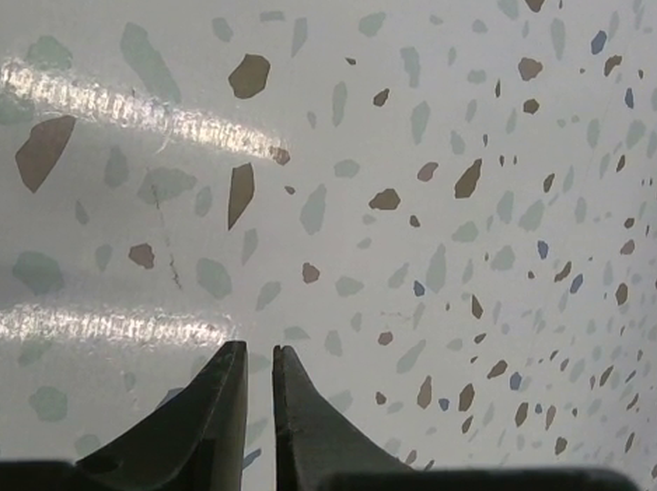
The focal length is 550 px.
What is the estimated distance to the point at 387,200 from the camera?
0.266 meters

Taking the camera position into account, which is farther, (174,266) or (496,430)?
(496,430)

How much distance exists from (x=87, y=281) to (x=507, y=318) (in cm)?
25.8

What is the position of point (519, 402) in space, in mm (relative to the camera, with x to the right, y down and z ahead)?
(131, 109, 384)

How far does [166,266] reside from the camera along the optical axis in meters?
0.205

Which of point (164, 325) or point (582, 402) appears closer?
point (164, 325)

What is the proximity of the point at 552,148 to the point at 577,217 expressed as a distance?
0.060m

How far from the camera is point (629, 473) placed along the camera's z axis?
53.8 cm

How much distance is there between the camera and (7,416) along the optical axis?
0.182 meters

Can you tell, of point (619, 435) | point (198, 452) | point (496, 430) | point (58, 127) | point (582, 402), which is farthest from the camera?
point (619, 435)

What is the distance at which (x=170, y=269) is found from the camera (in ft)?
0.679

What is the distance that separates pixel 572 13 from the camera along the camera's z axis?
0.317m

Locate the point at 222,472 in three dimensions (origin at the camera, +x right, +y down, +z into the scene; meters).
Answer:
(-0.016, 0.033, 0.078)

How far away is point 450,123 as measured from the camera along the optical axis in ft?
0.916

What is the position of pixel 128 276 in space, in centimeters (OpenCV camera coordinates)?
(-7.4, 1.1, 19.7)

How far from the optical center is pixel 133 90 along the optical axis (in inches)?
7.24

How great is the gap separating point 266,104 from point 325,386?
139 millimetres

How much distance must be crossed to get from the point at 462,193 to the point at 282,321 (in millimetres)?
123

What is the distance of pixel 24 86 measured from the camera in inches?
6.44

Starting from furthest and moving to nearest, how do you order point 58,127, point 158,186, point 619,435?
point 619,435, point 158,186, point 58,127

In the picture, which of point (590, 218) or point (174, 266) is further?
point (590, 218)

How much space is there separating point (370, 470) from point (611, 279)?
40.4 centimetres

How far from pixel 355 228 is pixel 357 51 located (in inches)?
3.08
